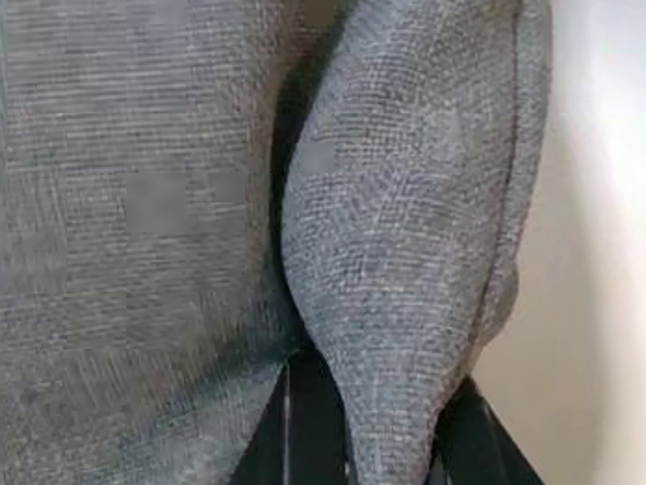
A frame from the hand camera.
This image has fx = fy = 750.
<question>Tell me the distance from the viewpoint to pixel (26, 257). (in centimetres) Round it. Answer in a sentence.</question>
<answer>It's about 9 centimetres away.</answer>
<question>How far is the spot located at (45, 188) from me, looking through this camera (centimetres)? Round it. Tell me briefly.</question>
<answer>9 centimetres, roughly.</answer>
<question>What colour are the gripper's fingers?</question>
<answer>The gripper's fingers are black.</answer>
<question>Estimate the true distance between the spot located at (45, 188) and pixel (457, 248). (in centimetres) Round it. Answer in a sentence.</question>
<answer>That's roughly 5 centimetres.</answer>
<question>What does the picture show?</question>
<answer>A close-up of grey woven fabric with a fold pinched between dark gripper fingers, beside a pale, smooth surface.</answer>
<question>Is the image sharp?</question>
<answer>Not entirely; it looks soft, with blocky compression patches in places.</answer>
